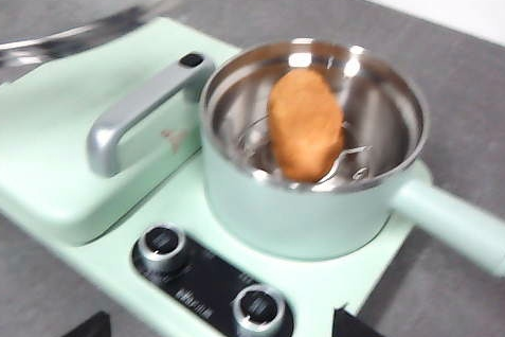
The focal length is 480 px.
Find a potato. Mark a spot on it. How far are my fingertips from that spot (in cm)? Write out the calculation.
Where the fingertips would meet: at (224, 326), depth ≈ 12.3 cm
Potato: at (306, 122), depth ≈ 33.4 cm
Forward = object depth − fingertip depth = 33.4 − 12.3 = 21.1 cm
Right of the fingertips ≈ 5.9 cm
Down from the fingertips ≈ -9.2 cm
Total distance = √(forward² + right² + down²) = √(21.1² + 5.9² + (-9.2)²) = 23.8 cm
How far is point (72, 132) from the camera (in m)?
0.395
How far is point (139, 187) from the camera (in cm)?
37.9
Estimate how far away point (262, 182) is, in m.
0.300
